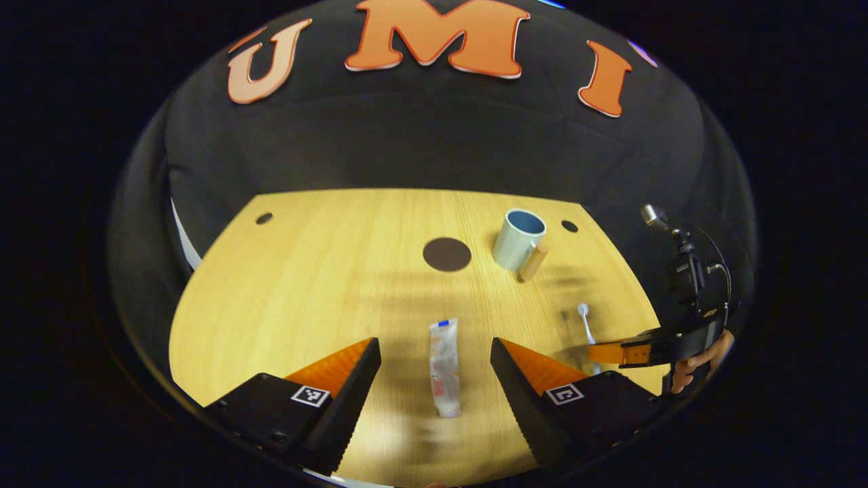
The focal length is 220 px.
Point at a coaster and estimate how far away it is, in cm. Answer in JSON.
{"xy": [447, 254], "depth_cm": 38.3}
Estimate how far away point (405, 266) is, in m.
0.360
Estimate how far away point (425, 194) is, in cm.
53.3
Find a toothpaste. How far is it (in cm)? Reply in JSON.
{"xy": [445, 366], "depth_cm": 22.5}
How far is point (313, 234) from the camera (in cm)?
39.8
